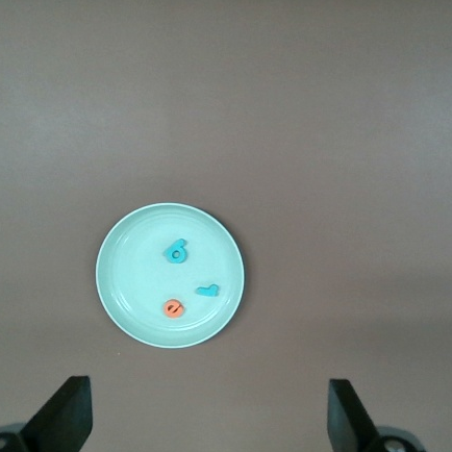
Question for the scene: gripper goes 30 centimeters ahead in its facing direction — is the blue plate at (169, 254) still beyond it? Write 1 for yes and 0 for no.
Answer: 1
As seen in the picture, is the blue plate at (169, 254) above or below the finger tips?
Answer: above
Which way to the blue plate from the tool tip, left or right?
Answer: left
